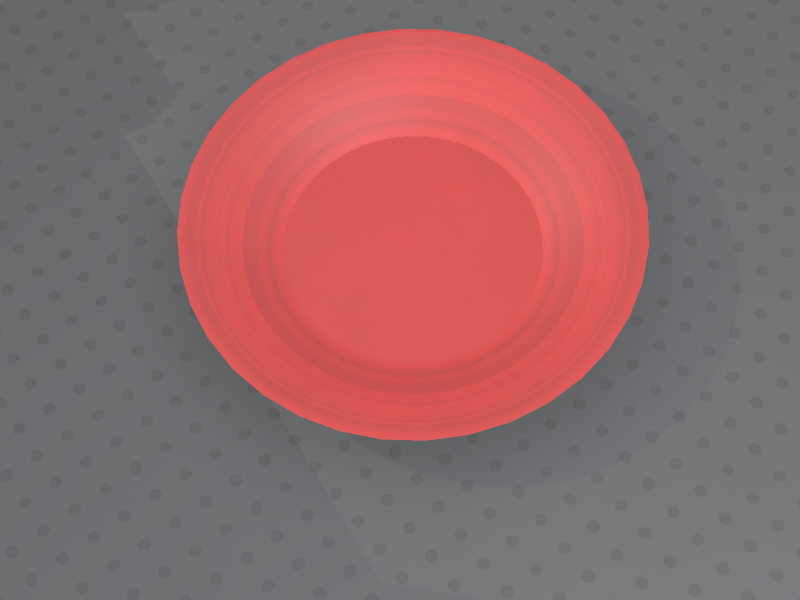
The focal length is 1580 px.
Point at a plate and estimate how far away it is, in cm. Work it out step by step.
Position in the image: (413, 234)
Edges: (177, 235), (648, 235)
Size in pixels = 648 - 177 = 471 px
Actual size ~ 17.8 cm
Depth = focal length * actual size / size in pixels = 1580 * 17.8 / 471 = 59.7 cm
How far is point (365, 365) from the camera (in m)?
0.592
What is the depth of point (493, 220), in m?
0.621
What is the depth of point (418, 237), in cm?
61.9
